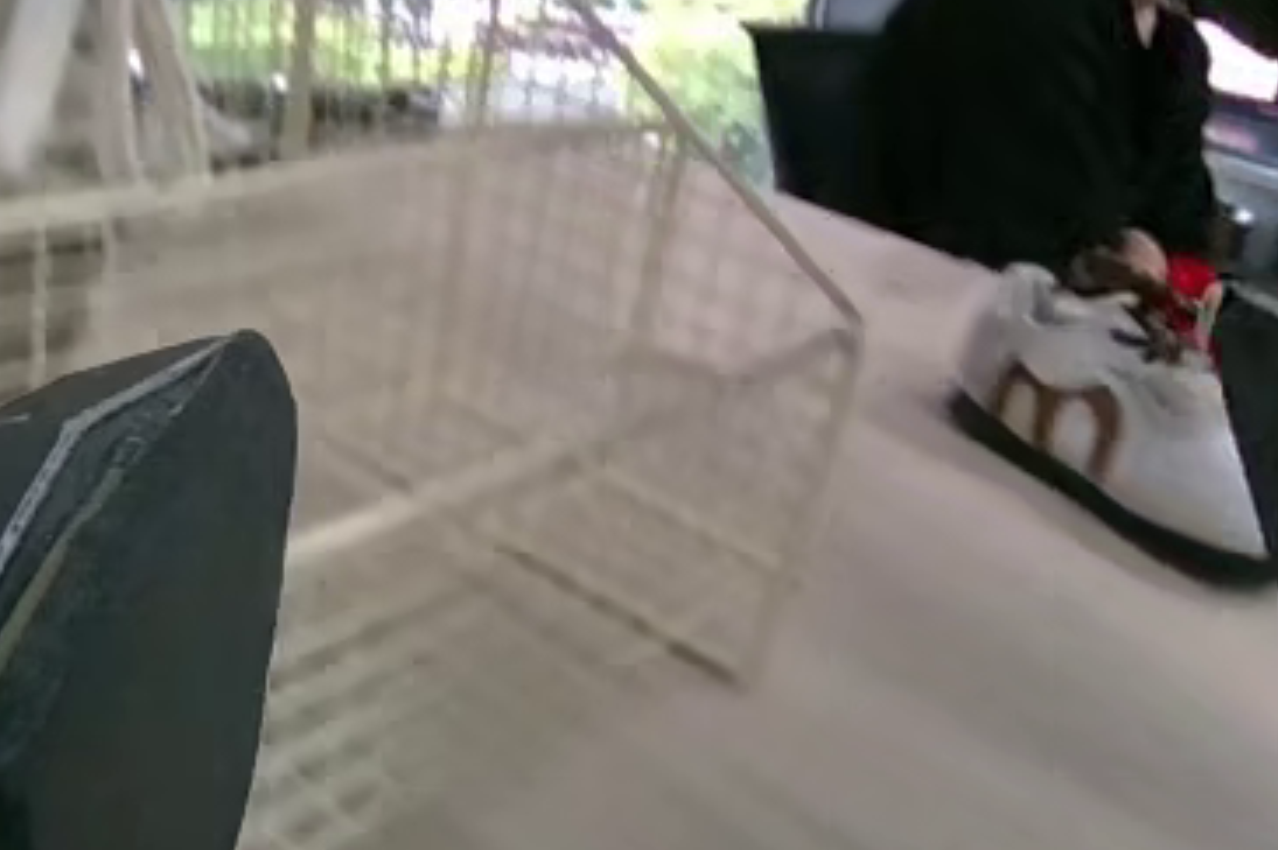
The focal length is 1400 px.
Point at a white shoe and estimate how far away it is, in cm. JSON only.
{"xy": [1076, 393], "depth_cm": 52.2}
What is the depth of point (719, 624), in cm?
39.1
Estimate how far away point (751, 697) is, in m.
0.366
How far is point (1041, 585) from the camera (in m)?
0.455
